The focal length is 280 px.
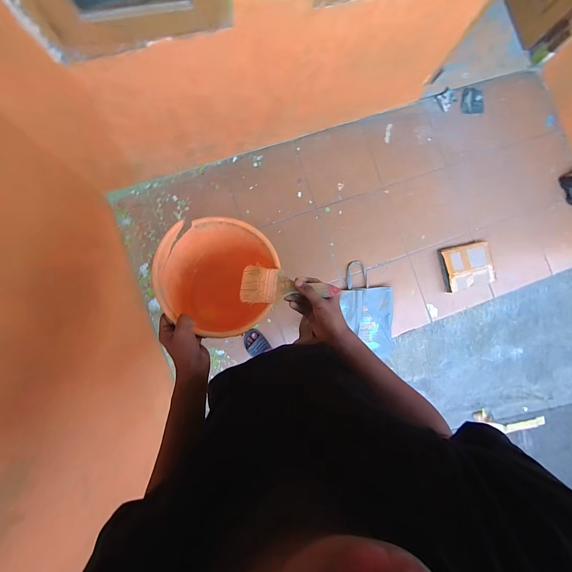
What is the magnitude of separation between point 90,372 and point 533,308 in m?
2.315

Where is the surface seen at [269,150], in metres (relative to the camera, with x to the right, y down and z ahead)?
(-0.089, -0.737, 1.539)

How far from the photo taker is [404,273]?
157.2cm

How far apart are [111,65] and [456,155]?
1.719m

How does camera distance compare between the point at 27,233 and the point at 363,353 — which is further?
the point at 27,233

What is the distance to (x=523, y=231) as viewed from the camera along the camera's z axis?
5.448 ft

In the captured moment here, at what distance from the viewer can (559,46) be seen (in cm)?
162.4

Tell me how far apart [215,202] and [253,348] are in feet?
2.636

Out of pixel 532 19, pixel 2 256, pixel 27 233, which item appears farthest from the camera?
pixel 532 19

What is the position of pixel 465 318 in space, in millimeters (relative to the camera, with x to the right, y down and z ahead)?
(1046, 190, 1646)

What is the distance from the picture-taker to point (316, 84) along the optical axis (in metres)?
1.262

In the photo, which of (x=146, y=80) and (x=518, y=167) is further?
(x=518, y=167)

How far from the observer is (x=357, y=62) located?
47.67 inches

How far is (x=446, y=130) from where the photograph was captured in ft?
5.428

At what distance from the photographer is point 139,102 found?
3.557 ft

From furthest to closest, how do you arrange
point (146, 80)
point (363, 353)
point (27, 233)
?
1. point (146, 80)
2. point (27, 233)
3. point (363, 353)

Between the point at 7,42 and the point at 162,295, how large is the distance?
0.845 metres

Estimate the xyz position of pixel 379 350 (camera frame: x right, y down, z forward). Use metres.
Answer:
(0.513, 0.352, 1.554)

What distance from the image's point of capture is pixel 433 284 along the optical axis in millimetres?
1600

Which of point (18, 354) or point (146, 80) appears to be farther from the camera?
point (146, 80)

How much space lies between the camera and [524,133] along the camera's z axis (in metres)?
1.680

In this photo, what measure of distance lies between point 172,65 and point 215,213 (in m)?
0.650

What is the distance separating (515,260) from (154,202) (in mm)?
2024
